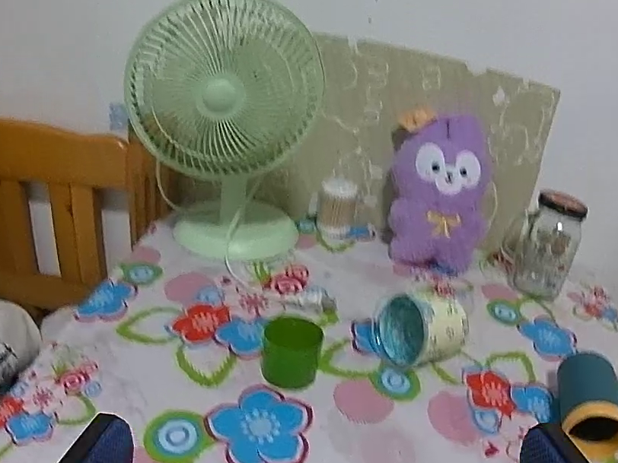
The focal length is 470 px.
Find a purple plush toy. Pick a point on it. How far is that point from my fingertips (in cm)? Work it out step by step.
Where the fingertips would meet: at (322, 406), depth ≈ 13.1 cm
Purple plush toy: at (443, 166), depth ≈ 61.0 cm
Ahead = object depth - fingertip depth = 61.0 - 13.1 = 47.9 cm
Right of the fingertips ≈ 16.4 cm
Down from the fingertips ≈ -19.5 cm
Distance = √(ahead² + right² + down²) = √(47.9² + 16.4² + (-19.5)²) = 54.3 cm
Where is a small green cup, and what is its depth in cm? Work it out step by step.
Pixel: (291, 338)
Edges: (284, 387), (296, 316)
Apparent size = √((296 - 284)² + (387 - 316)²) = 72 px
Actual size ≈ 6.5 cm
Distance = focal length × actual size / apparent size = 470 × 6.5 / 72 = 42.4 cm
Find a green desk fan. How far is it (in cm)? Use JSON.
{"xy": [224, 77], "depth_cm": 43.6}
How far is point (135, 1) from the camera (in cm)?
57.7
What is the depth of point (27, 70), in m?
0.625
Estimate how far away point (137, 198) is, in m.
0.692
